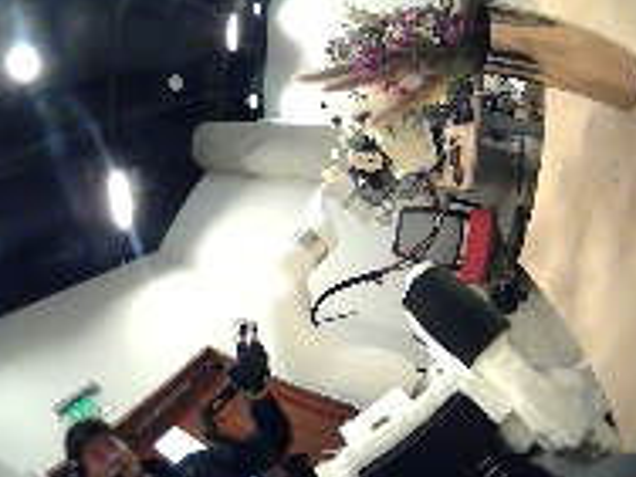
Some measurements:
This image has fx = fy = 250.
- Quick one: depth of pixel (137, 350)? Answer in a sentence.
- Pixel (137, 350) appears at a camera distance of 166.8 cm.
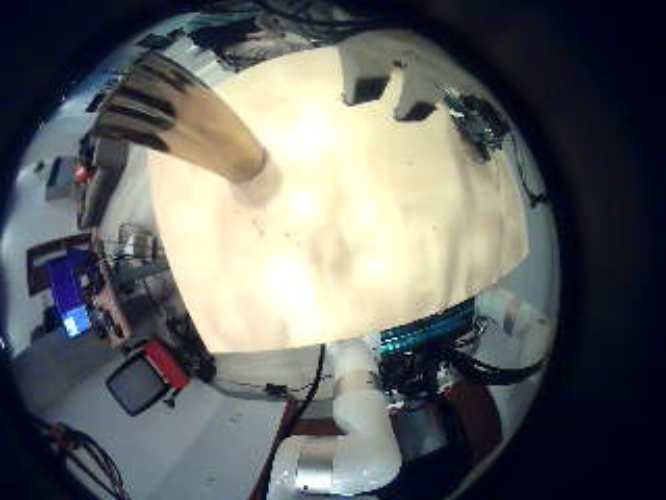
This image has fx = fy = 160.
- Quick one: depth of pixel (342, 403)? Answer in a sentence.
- Pixel (342, 403) appears at a camera distance of 19.3 cm.
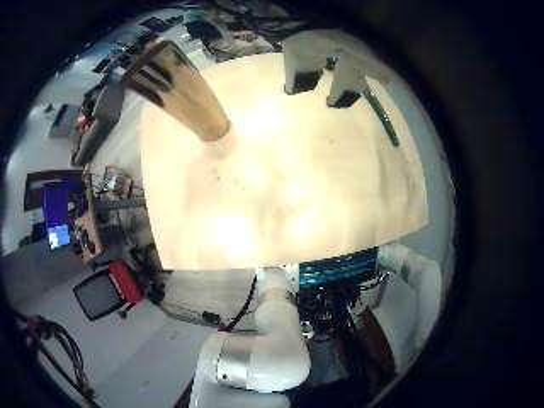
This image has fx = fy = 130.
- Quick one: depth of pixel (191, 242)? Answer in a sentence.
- Pixel (191, 242) appears at a camera distance of 40.5 cm.
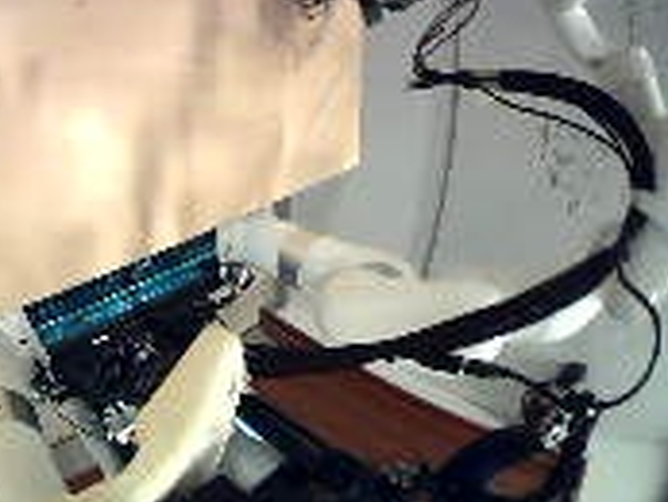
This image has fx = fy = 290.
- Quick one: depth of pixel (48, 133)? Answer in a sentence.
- Pixel (48, 133) appears at a camera distance of 17.5 cm.
